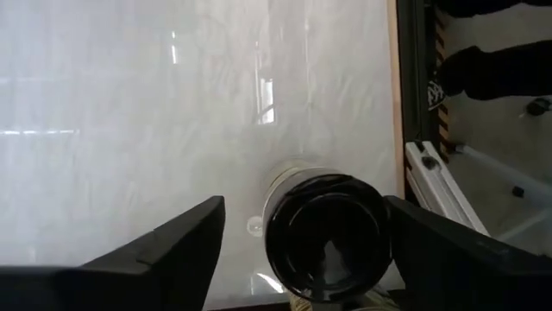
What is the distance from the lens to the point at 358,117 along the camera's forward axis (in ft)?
0.657

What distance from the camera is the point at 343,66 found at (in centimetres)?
19.7

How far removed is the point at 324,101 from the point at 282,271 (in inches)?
5.22

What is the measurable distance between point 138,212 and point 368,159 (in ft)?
0.547

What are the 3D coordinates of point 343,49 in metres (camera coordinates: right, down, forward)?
(0.046, -0.076, 0.196)

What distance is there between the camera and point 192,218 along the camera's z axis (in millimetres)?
83

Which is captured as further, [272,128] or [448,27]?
[448,27]

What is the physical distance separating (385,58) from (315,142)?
79 mm

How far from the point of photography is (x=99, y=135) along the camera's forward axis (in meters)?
0.186

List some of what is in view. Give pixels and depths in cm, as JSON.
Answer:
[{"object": "upright black-lidded jar", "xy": [328, 238], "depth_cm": 9.5}]

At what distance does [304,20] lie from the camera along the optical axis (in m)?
0.192

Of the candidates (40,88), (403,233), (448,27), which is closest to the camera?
(403,233)

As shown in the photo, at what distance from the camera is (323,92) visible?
197 mm

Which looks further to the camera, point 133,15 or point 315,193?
point 133,15

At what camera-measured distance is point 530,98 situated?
3.470 feet

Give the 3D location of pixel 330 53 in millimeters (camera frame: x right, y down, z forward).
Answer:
(37, -74, 195)

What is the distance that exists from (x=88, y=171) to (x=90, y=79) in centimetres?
6.2

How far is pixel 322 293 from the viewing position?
0.096 metres
